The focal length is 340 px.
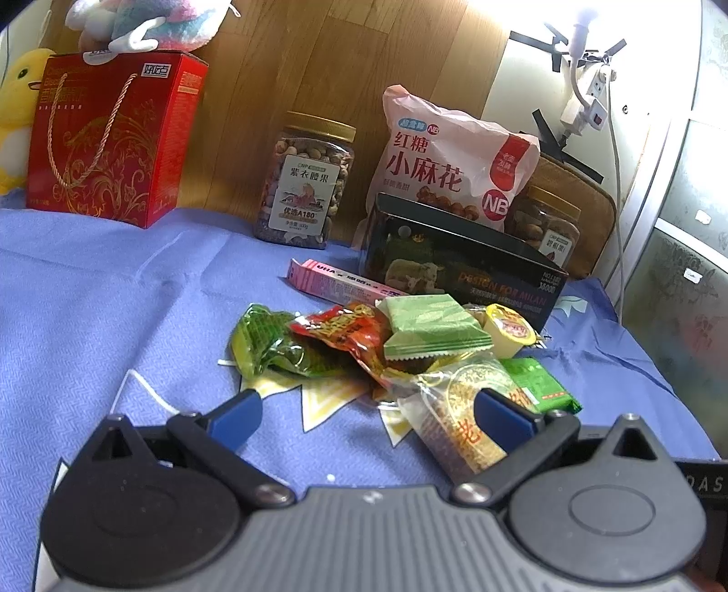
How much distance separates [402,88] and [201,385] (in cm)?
41.1

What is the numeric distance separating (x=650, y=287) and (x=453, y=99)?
52.0 centimetres

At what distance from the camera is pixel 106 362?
0.140 metres

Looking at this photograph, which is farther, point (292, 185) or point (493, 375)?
point (292, 185)

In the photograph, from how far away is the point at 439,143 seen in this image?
1.259ft

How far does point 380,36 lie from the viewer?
34.3 centimetres

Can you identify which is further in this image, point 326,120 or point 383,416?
point 326,120

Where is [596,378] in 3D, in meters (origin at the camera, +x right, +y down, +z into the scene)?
(0.247, 0.071, 0.309)

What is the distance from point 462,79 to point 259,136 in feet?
0.985

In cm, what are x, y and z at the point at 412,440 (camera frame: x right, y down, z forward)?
(2.2, 6.9, 17.5)

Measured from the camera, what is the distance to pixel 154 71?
0.219 meters

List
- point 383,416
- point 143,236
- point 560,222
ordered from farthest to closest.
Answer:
point 560,222 > point 143,236 > point 383,416

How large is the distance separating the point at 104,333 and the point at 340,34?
0.435 m

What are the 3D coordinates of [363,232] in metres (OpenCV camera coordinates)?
(-0.012, -0.110, 0.449)

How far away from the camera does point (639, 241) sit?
1.746ft

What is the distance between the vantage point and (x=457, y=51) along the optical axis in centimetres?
36.8

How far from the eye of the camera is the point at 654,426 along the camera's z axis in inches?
10.30

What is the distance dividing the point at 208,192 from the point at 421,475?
0.438 m

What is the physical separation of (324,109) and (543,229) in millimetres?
352

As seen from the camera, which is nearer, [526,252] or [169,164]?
[169,164]

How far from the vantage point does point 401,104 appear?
1.236 feet

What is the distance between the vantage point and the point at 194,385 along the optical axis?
6.06 inches

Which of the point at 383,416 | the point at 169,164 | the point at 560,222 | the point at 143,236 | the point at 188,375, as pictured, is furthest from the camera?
the point at 560,222
